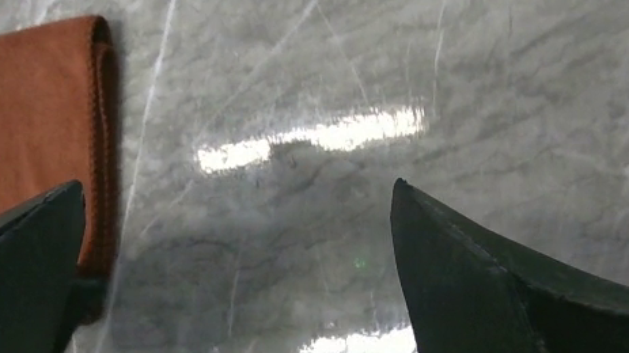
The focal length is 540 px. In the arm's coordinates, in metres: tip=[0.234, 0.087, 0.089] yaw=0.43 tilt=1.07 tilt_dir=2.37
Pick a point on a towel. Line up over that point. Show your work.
Towel: at (33, 93)
Going straight down, the gripper lands at: (357, 189)
Error right in the picture ≈ -0.196 m
Error up in the picture ≈ 0.053 m
Picture right, in the arm's axes = (cos(yaw), sin(yaw)) = (cos(0.43), sin(0.43)) = (0.909, 0.417)
Picture up, in the arm's axes = (-sin(yaw), cos(yaw)) = (-0.417, 0.909)
Move = error right · picture right + error up · picture up = -0.196 · (0.909, 0.417) + 0.053 · (-0.417, 0.909) = (-0.200, -0.034) m
Goal = tip + move = (0.234, 0.087) + (-0.200, -0.034) = (0.034, 0.053) m
Distance to move = √((-0.200)² + (-0.034)²) = 0.203 m
Lined up before moving (within 0.02 m)? 0.203 ≥ 0.02, so no
